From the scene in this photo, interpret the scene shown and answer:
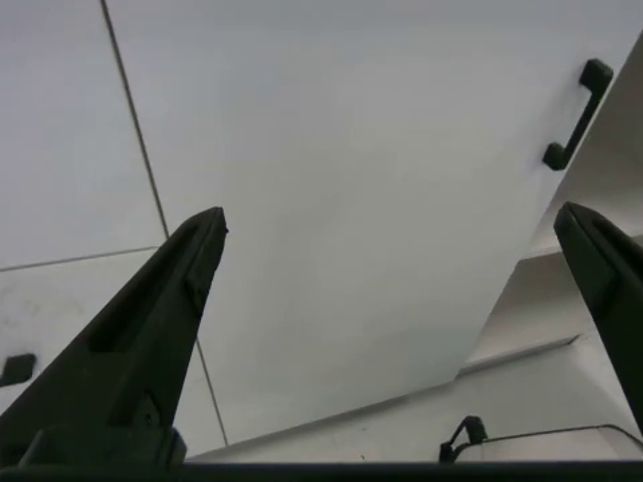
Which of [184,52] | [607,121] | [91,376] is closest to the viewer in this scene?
[91,376]

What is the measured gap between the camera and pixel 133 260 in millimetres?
368

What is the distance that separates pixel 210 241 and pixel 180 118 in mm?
204

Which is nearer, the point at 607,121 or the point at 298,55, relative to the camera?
the point at 298,55

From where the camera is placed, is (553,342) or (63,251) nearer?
(63,251)

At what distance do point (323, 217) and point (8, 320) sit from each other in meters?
0.27

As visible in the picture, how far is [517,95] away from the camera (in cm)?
35.3

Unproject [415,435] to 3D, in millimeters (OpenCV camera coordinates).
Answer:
(170, 351, 772)

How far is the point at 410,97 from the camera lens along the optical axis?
0.33m

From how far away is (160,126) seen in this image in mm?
295

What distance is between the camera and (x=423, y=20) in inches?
11.33

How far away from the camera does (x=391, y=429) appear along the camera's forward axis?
30.67 inches

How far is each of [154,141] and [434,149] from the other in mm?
217

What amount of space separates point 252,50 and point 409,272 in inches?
11.49

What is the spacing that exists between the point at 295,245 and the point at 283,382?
242 millimetres

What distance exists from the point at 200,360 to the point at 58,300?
0.520 feet

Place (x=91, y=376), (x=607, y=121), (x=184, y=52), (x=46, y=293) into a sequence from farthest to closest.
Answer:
(x=607, y=121), (x=46, y=293), (x=184, y=52), (x=91, y=376)

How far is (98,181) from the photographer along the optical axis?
0.31 meters

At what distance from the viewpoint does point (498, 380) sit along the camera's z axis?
0.85 meters

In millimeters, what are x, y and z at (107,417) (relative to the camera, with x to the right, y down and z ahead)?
(-33, 27, 71)

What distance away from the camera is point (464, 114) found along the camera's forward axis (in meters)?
0.35

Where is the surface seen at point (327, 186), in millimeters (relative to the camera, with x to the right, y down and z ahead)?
(6, -45, 367)

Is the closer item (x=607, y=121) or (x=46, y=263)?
(x=46, y=263)
